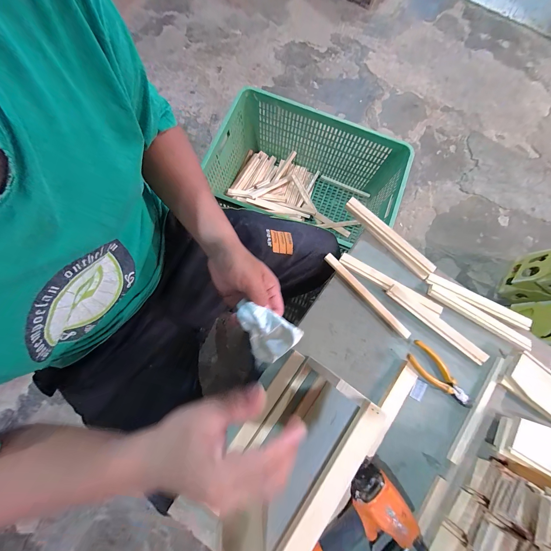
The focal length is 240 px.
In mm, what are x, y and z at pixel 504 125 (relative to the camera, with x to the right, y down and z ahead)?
(1104, -724, 1144)

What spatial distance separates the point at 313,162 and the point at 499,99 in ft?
3.559

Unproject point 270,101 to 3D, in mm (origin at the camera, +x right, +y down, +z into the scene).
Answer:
(-17, -600, 820)

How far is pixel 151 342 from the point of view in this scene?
0.439 m

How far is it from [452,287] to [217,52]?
161.3cm

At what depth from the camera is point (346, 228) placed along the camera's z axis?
1005 millimetres

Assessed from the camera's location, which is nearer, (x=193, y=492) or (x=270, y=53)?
(x=193, y=492)

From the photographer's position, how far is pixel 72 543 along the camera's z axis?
30.62 inches

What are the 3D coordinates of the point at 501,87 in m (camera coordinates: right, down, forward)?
(1.149, -0.955, 1.207)

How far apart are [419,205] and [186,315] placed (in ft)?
3.655

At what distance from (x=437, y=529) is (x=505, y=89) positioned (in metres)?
1.822

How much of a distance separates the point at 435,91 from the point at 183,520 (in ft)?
5.908

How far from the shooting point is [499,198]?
1.093 meters

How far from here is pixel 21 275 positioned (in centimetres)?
19.5

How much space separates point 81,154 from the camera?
0.208 m

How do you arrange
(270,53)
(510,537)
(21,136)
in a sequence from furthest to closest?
1. (270,53)
2. (510,537)
3. (21,136)

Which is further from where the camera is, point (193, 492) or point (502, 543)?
point (502, 543)

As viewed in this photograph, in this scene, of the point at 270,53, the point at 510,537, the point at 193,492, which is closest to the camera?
the point at 193,492

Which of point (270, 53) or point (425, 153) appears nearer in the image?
point (425, 153)

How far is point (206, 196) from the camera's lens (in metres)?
0.345

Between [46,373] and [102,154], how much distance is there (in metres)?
0.367

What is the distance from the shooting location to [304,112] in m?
0.802

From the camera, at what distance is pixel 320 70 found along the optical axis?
1.233m
